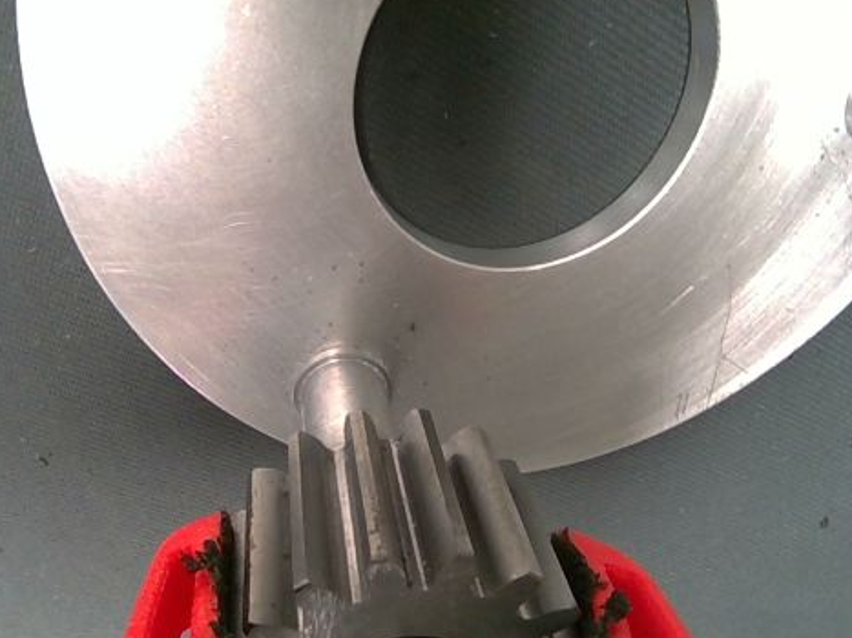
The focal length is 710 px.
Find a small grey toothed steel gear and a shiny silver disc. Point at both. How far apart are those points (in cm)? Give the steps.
Small grey toothed steel gear: pixel (411, 613), depth ≈ 7.5 cm
Shiny silver disc: pixel (192, 57), depth ≈ 8.9 cm
Offset across the image ≈ 7.0 cm
Depth offset = 8.9 − 7.5 = 1.4 cm
Straight-line distance = √(offset across the image² + depth offset²) = √(7.0² + 1.4²) = 7.1 cm
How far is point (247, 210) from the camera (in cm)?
10.0
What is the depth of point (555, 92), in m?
0.10
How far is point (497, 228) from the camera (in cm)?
11.0
